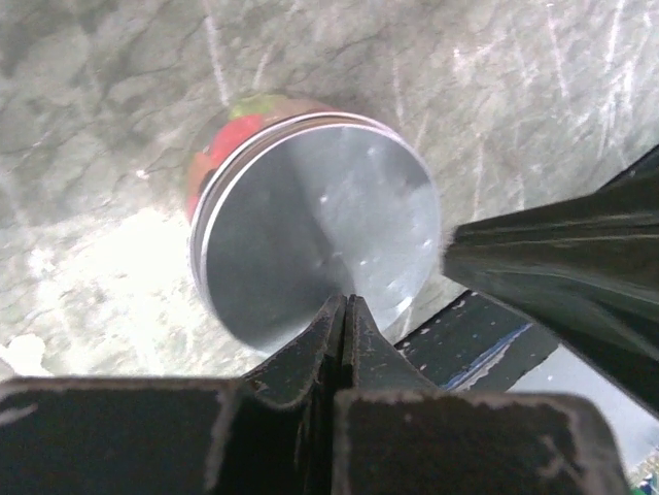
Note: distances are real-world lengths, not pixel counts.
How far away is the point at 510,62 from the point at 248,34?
0.429ft

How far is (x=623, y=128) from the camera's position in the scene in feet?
0.887

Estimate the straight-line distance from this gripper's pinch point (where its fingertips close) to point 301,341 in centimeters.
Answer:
5.0

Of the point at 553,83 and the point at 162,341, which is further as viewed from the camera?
the point at 553,83

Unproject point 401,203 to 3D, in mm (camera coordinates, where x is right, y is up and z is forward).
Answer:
(23, 14, 143)

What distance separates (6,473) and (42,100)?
0.154 metres

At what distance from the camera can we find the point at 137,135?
16.8 cm

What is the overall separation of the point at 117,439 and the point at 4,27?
0.158 metres

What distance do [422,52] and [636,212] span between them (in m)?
0.144

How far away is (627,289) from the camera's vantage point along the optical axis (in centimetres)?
7.4

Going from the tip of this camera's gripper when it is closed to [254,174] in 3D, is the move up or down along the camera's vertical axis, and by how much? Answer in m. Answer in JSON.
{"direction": "up", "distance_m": 0.038}

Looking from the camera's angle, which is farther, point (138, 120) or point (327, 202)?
point (138, 120)

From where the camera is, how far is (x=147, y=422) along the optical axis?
3.3 cm

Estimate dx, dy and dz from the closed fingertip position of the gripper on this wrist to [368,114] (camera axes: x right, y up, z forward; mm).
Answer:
(11, 78, 50)

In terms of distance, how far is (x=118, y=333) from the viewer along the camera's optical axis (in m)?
0.198

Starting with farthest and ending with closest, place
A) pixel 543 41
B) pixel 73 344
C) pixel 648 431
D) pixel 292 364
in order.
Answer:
pixel 648 431
pixel 543 41
pixel 73 344
pixel 292 364

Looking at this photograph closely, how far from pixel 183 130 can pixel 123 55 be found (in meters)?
0.031

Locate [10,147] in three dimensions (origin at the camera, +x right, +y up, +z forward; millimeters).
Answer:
(-105, 33, 155)

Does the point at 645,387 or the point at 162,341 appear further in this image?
the point at 162,341

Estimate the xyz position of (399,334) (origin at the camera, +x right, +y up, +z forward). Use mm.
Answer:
(42, -53, 267)

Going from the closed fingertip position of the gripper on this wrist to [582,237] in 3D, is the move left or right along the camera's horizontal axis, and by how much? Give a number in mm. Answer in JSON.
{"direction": "right", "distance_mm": 46}

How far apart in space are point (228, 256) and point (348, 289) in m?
0.042

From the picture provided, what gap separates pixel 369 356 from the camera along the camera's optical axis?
91 mm

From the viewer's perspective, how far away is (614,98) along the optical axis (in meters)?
0.256

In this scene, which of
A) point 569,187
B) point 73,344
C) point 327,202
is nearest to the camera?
point 327,202

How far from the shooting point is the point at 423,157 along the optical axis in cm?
22.0

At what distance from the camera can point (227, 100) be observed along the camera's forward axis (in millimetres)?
174
